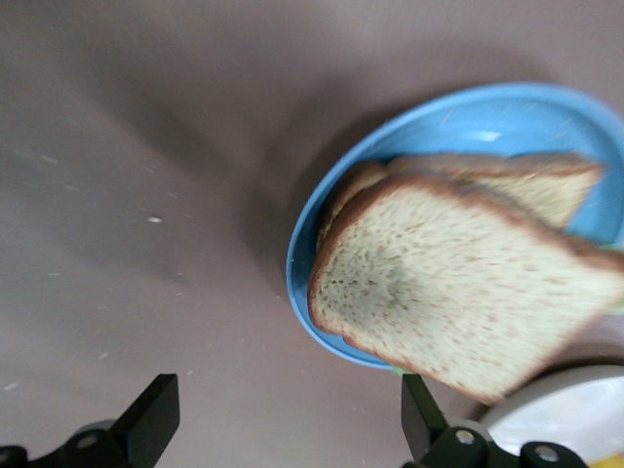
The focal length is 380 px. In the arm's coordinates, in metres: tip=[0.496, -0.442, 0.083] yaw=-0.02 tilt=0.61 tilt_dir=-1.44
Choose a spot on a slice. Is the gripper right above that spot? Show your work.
Slice: at (436, 277)
Spot straight below the gripper: (282, 255)
Error right in the picture ≈ 0.074 m
Error up in the picture ≈ 0.020 m (as if seen from straight overhead; perspective puts the point's pixel below the landing spot)
Picture right, in the arm's axes = (cos(yaw), sin(yaw)) = (cos(-0.02), sin(-0.02)) = (1.000, -0.020)
Picture up, in the arm's axes = (-sin(yaw), cos(yaw)) = (0.020, 1.000)
Move = error right × picture right + error up × picture up = 0.074 × (1.000, -0.020) + 0.020 × (0.020, 1.000) = (0.074, 0.019) m
Target = tip + move = (0.496, -0.442) + (0.074, 0.019) = (0.570, -0.423) m
Distance to move = √(0.074² + 0.019²) = 0.076 m
Lined up (within 0.02 m)? 0.076 ≥ 0.02, so no
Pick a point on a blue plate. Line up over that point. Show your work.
Blue plate: at (512, 119)
Spot straight below the gripper: (282, 255)
Error right in the picture ≈ 0.116 m
Error up in the picture ≈ 0.080 m
Picture right, in the arm's axes = (cos(yaw), sin(yaw)) = (cos(-0.02), sin(-0.02)) = (1.000, -0.020)
Picture up, in the arm's axes = (-sin(yaw), cos(yaw)) = (0.020, 1.000)
Move = error right × picture right + error up × picture up = 0.116 × (1.000, -0.020) + 0.080 × (0.020, 1.000) = (0.118, 0.078) m
Target = tip + move = (0.496, -0.442) + (0.118, 0.078) = (0.614, -0.364) m
Distance to move = √(0.118² + 0.078²) = 0.141 m
Lined up before moving (within 0.02 m)? 0.141 ≥ 0.02, so no
